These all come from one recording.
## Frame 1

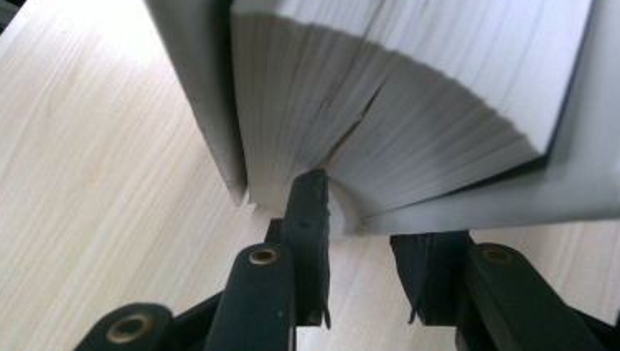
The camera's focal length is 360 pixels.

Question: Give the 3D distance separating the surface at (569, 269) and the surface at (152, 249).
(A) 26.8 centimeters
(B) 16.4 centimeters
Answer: A

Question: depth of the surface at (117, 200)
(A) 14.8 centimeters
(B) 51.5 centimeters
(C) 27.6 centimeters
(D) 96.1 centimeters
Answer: C

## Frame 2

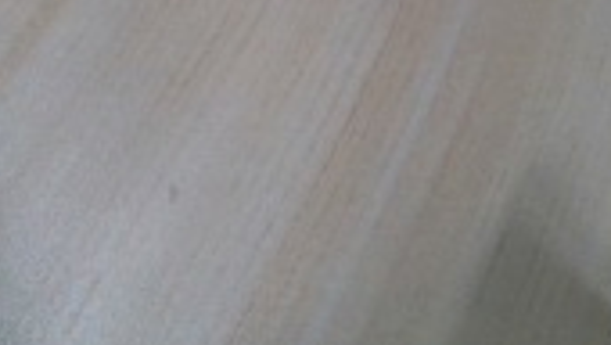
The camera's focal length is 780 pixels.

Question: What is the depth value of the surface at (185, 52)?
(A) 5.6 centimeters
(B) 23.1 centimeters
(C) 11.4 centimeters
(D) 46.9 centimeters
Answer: C

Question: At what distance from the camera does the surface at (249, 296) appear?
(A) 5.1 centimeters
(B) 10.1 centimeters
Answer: B

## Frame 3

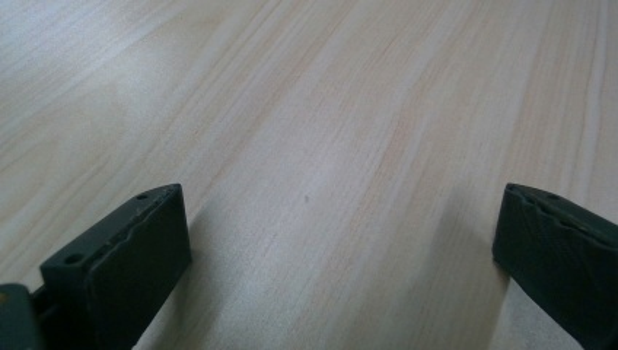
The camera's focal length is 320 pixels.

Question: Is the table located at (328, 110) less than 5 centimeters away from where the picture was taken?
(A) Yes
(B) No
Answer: B

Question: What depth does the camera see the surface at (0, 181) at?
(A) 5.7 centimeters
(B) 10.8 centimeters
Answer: B

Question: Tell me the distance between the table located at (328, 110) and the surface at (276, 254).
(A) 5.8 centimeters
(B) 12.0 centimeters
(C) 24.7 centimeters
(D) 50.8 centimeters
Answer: A

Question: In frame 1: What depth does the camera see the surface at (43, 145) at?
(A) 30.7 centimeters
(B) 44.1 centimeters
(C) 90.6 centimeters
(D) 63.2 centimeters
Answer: A

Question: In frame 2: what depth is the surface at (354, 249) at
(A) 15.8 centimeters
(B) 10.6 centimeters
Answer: B

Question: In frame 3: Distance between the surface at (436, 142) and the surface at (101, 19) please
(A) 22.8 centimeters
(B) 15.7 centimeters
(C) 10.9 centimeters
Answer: B

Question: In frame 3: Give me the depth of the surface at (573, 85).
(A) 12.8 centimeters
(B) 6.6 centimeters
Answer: A

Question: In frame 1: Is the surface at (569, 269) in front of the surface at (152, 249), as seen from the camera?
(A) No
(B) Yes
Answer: B

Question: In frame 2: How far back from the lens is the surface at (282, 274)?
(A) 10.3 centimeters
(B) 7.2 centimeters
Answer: A

